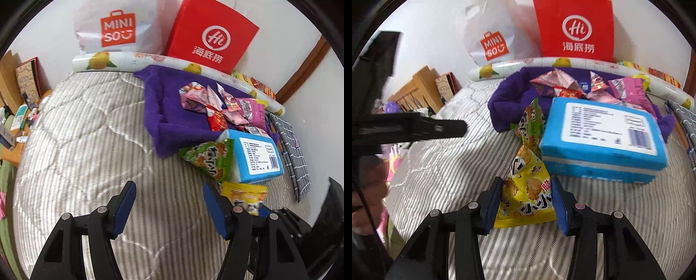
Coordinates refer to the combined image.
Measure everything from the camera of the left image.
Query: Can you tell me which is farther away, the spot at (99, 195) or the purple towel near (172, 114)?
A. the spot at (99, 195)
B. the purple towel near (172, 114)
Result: B
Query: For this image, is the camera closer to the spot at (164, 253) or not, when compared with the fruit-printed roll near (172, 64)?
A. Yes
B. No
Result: A
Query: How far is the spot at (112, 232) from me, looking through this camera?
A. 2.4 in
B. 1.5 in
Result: A
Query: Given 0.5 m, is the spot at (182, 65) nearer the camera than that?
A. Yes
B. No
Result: A
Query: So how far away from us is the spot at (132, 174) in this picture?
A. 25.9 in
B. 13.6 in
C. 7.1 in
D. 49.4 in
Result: C
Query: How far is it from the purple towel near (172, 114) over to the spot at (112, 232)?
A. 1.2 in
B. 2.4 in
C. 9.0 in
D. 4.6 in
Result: C
